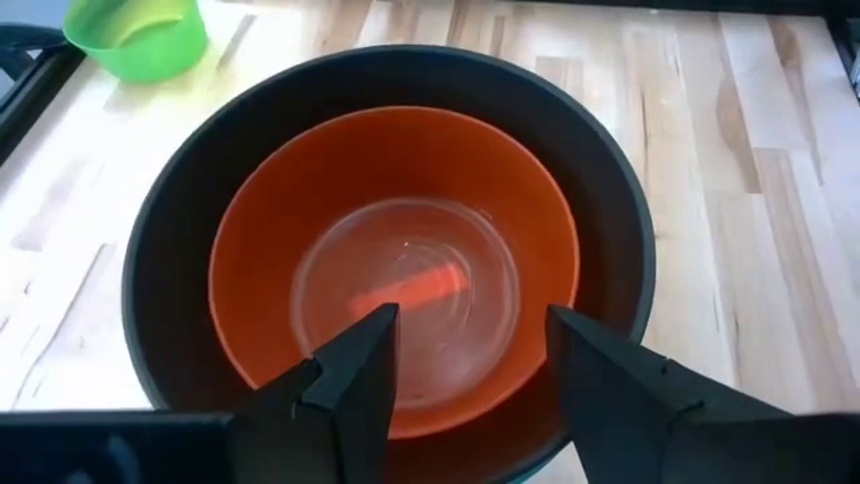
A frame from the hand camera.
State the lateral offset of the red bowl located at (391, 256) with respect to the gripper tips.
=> Close to 2.7 centimeters left.
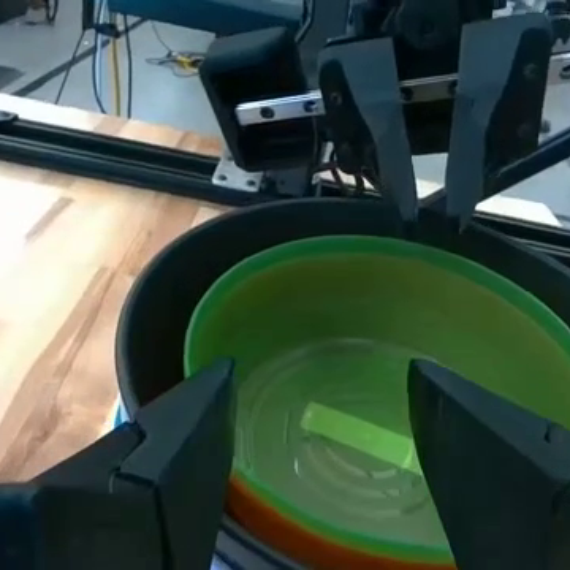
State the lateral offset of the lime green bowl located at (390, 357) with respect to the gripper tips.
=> Close to 3.1 centimeters right.
